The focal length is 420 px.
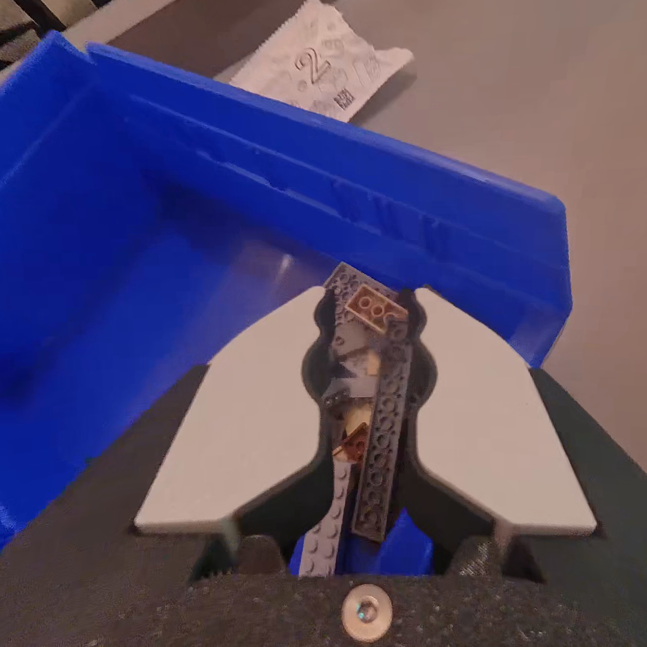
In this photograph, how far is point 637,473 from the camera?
64 millimetres

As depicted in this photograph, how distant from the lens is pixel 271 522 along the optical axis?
0.068 m

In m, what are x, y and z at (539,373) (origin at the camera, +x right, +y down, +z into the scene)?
(0.048, 0.011, 0.088)

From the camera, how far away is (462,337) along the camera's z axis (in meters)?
0.099

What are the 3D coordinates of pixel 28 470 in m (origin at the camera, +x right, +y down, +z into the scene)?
(-0.153, 0.078, 0.243)

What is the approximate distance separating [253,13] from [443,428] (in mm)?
419

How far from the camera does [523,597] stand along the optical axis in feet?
0.157

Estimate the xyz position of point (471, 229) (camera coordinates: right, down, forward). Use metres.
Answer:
(0.053, -0.033, 0.142)

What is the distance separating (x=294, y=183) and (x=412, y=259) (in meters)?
0.067

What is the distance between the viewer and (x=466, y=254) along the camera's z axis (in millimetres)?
155

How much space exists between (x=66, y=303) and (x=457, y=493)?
31.4 cm

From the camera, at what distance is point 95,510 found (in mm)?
68

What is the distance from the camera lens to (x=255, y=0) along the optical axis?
1.239 ft

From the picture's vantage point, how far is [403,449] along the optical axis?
183mm

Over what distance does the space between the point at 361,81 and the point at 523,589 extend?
0.300 meters

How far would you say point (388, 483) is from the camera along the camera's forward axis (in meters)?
0.180
